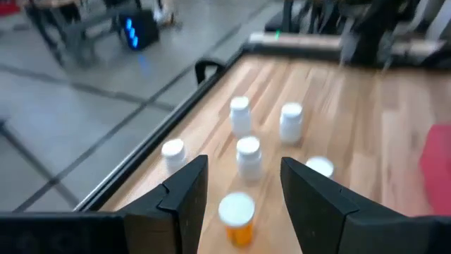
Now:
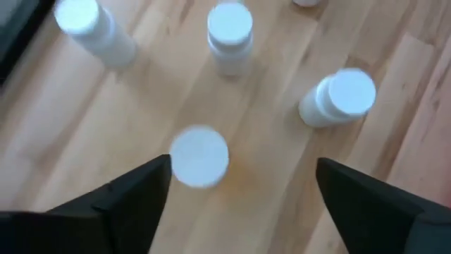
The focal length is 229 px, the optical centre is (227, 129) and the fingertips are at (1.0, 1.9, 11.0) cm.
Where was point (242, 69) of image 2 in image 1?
[257, 174]
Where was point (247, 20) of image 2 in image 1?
[257, 143]
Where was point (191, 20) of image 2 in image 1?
[225, 155]
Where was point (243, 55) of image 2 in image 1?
[256, 162]
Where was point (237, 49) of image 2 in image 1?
[252, 157]
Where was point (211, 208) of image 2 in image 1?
out of view
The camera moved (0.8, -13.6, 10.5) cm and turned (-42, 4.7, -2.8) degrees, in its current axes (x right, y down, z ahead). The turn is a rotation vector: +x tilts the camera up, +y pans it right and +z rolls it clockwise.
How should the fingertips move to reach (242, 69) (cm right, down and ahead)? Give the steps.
Same point in image 1: (257, 174)
Lens distortion: small
Without the rotation = (257, 174) rotated by (42, -4.7, 2.8) degrees = (242, -6)
Shift in y = -6 - 69 = -75 px
Pixels from centre = -6 - 129 = -135 px
Depth = (focal length * move down - pixels from centre * move ahead) / shift = (229 * (-13.6) - (-135) * 10.5) / (-75) = (-3114.4 - (-1417.5)) / (-75) = -1696.9 / (-75) = 22.6 cm
Right of the camera = (x - centre x) * depth / focal length = (242 - 227) * 22.6 / 229 = 1.5 cm
Down from the camera = (y - centre y) * depth / focal length = (69 - 129) * 22.6 / 229 = -5.9 cm
Offset = (right, down, depth) - fingertips = (1.5, -5.9, 22.6) - (1.0, 1.9, 11.0) = (0.5, -7.8, 11.6) cm
Between the fingers? no
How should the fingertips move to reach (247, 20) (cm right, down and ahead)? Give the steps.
Same point in image 1: (257, 143)
Lens distortion: small
Without the rotation = (257, 143) rotated by (42, -4.7, 2.8) degrees = (247, -51)
Shift in y = -51 - 20 = -71 px
Pixels from centre = -51 - 129 = -180 px
Depth = (focal length * move down - pixels from centre * move ahead) / shift = (229 * (-13.6) - (-180) * 10.5) / (-71) = (-3114.4 - (-1890)) / (-71) = -1224.4 / (-71) = 17.2 cm
Right of the camera = (x - centre x) * depth / focal length = (247 - 227) * 17.2 / 229 = 1.5 cm
Down from the camera = (y - centre y) * depth / focal length = (20 - 129) * 17.2 / 229 = -8.2 cm
Offset = (right, down, depth) - fingertips = (1.5, -8.2, 17.2) - (1.0, 1.9, 11.0) = (0.5, -10.1, 6.2) cm
Between the fingers? no
